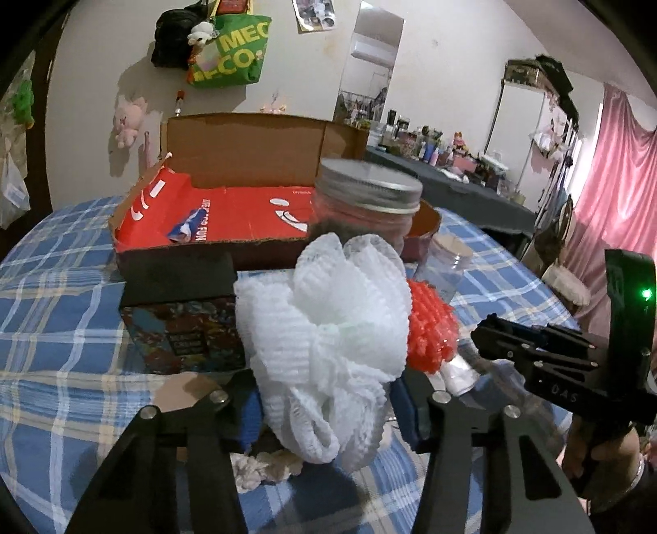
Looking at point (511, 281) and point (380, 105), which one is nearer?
point (511, 281)

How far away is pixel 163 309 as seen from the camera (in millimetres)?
104

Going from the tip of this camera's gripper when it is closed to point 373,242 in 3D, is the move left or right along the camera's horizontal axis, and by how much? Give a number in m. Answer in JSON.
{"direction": "right", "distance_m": 0.020}

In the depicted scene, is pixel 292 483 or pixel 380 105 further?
pixel 380 105

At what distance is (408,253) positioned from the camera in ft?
0.963

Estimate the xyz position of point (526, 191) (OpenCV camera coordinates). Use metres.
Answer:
(1.483, -0.707, 1.363)

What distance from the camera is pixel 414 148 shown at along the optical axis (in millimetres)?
1215

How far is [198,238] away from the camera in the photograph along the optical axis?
0.848 feet

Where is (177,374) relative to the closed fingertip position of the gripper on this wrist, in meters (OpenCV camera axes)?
(-0.100, 0.024, 0.006)

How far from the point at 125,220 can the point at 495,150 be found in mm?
2210

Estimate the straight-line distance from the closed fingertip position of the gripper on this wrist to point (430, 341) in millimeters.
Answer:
59

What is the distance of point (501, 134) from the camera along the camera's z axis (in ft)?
4.473

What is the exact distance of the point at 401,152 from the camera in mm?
1173

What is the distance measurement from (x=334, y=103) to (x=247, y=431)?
145.4cm

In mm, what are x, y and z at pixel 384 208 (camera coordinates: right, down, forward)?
(25, -34, 107)

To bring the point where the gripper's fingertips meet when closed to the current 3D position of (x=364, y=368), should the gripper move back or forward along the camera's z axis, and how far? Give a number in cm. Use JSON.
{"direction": "back", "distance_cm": 4.5}

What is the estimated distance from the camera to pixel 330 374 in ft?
0.272

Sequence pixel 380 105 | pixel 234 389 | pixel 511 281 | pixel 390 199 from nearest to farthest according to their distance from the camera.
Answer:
pixel 234 389 < pixel 390 199 < pixel 511 281 < pixel 380 105

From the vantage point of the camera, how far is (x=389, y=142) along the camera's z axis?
1.159 metres

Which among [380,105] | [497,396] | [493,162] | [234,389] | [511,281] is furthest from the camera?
[493,162]

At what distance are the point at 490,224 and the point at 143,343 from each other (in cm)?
140.8

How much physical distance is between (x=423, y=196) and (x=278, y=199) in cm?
64.6

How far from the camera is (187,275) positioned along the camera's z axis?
0.394ft

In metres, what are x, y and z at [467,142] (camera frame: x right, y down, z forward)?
(1.059, -1.091, 1.484)

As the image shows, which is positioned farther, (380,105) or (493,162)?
(493,162)

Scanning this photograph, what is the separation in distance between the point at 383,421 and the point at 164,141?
45.7cm

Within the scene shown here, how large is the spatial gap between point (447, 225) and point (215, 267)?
0.476 m
